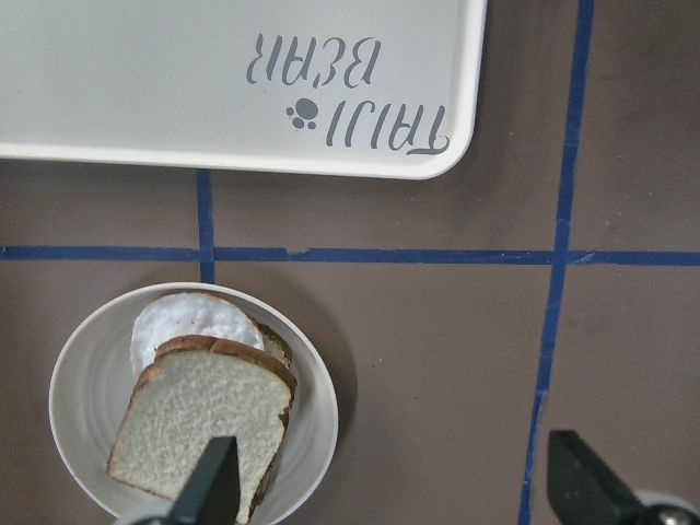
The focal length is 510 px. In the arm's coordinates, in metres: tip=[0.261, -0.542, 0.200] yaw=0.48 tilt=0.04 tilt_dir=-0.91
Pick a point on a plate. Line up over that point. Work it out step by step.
Plate: at (93, 380)
Spot straight below the gripper: (367, 300)
Gap right in the picture ~ -0.198 m
Gap up in the picture ~ -0.054 m
Picture right, in the arm's axes = (cos(yaw), sin(yaw)) = (cos(0.48), sin(0.48)) = (0.887, 0.462)
Picture up, in the arm's axes = (-sin(yaw), cos(yaw)) = (-0.462, 0.887)
Move = gap right * picture right + gap up * picture up = -0.198 * (0.887, 0.462) + (-0.054) * (-0.462, 0.887) = (-0.151, -0.139) m
Goal = tip + move = (0.261, -0.542) + (-0.151, -0.139) = (0.110, -0.681) m
Length of the move = sqrt((-0.151)**2 + (-0.139)**2) = 0.205 m
Lined up to begin with (within 0.02 m)? 0.205 >= 0.02, so no
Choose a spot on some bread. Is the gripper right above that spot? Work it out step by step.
Bread: at (208, 387)
Spot straight below the gripper: (367, 300)
Gap right in the picture ~ -0.104 m
Gap up in the picture ~ -0.046 m
Picture right, in the arm's axes = (cos(yaw), sin(yaw)) = (cos(0.48), sin(0.48)) = (0.887, 0.462)
Picture up, in the arm's axes = (-sin(yaw), cos(yaw)) = (-0.462, 0.887)
Move = gap right * picture right + gap up * picture up = -0.104 * (0.887, 0.462) + (-0.046) * (-0.462, 0.887) = (-0.071, -0.089) m
Goal = tip + move = (0.261, -0.542) + (-0.071, -0.089) = (0.190, -0.631) m
Length of the move = sqrt((-0.071)**2 + (-0.089)**2) = 0.114 m
Lined up (within 0.02 m)? 0.114 >= 0.02, so no
